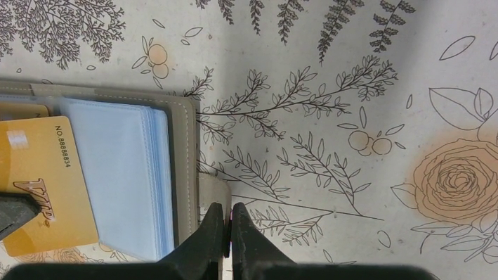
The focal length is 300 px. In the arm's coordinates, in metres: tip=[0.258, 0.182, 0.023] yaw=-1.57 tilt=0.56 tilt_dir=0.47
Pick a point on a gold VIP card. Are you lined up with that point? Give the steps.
Gold VIP card: pixel (21, 151)
Going straight down, the gripper lands at: (238, 192)
Offset right in the picture ≈ -0.117 m
Offset up in the picture ≈ 0.022 m
Picture right, in the arm's axes = (cos(yaw), sin(yaw)) = (cos(-1.57), sin(-1.57)) = (0.001, -1.000)
Picture up, in the arm's axes = (-sin(yaw), cos(yaw)) = (1.000, 0.001)
Move = offset right × picture right + offset up × picture up = -0.117 × (0.001, -1.000) + 0.022 × (1.000, 0.001) = (0.022, 0.117) m
Target = tip + move = (0.258, 0.182) + (0.022, 0.117) = (0.280, 0.299) m
Length of the move = √(0.022² + 0.117²) = 0.119 m
Lined up (within 0.02 m)? 0.119 ≥ 0.02, so no
